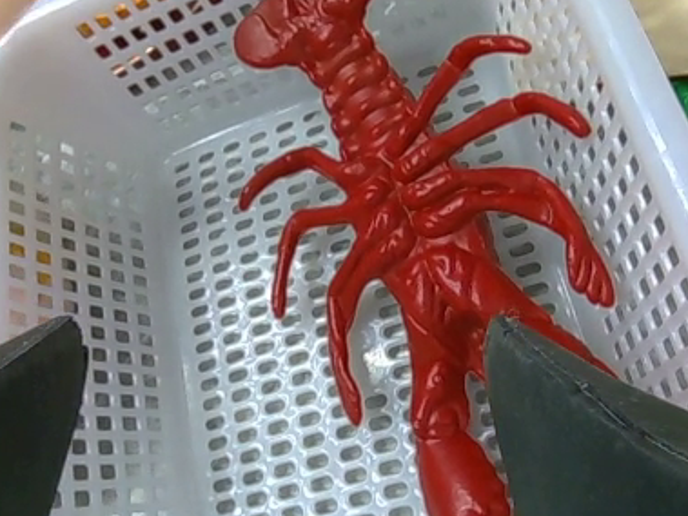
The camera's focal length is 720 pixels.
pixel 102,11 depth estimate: 322 millimetres
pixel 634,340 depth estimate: 259 millimetres
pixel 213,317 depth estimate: 356 millimetres
